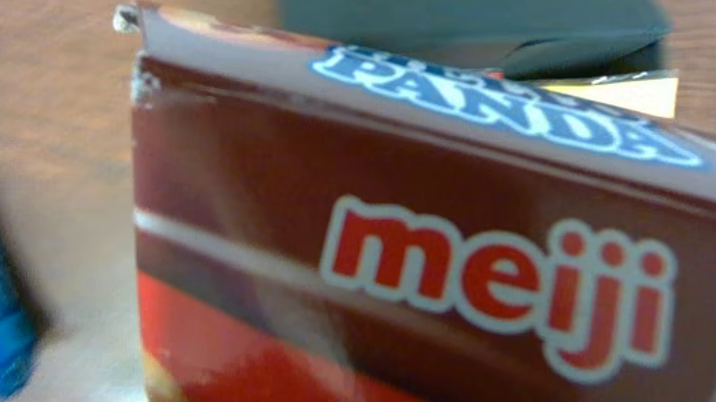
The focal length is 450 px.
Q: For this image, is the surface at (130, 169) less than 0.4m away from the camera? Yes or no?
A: Yes.
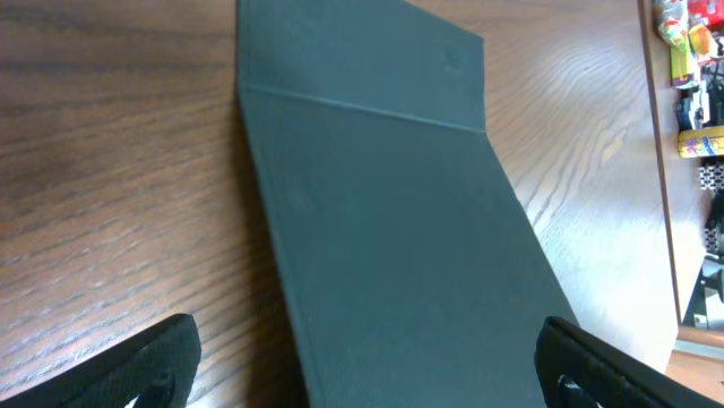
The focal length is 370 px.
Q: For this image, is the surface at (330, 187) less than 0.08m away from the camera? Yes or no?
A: No.
